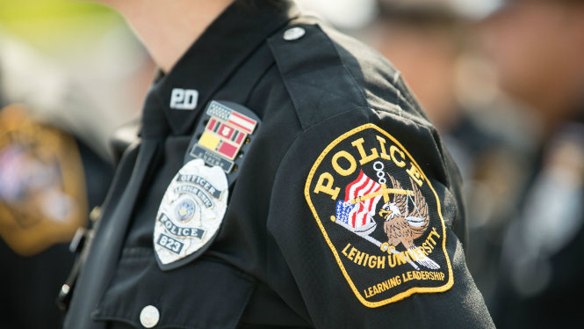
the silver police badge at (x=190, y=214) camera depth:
0.790 m
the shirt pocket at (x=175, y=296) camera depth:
0.783 m
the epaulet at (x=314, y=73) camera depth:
0.789 m
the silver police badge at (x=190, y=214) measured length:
0.077 m
